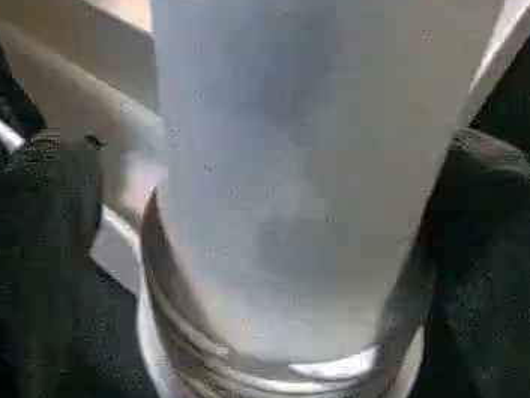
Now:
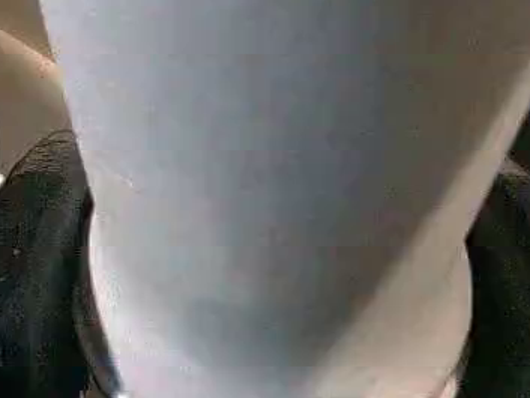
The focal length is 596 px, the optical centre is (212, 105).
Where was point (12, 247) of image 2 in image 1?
on the gripper
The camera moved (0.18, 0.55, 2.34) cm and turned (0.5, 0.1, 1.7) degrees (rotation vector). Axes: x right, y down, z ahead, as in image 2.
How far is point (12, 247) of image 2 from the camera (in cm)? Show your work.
Same point in image 1: it moves with the camera, so can't triangulate
Depth by eye ≈ 7.3 cm
